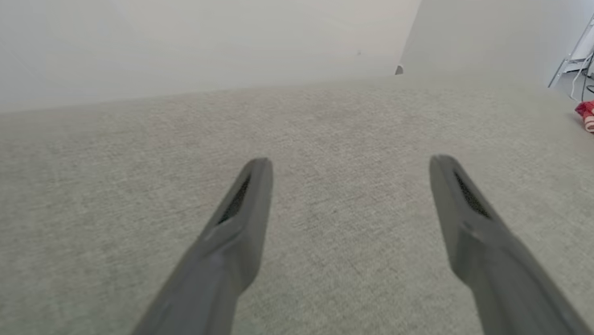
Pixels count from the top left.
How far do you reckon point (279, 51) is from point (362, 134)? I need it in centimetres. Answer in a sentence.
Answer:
The direct distance between point (279, 51) and point (362, 134) works out to 25.7 centimetres.
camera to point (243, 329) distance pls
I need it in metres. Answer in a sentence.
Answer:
The camera is separated from point (243, 329) by 0.141 metres.
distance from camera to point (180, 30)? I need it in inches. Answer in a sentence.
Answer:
Seen from the camera, point (180, 30) lies at a depth of 15.5 inches.
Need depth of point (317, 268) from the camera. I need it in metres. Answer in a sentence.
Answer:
Point (317, 268) is at a depth of 0.164 metres.
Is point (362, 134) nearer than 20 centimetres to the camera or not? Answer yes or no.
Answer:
no
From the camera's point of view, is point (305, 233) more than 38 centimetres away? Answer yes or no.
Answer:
no
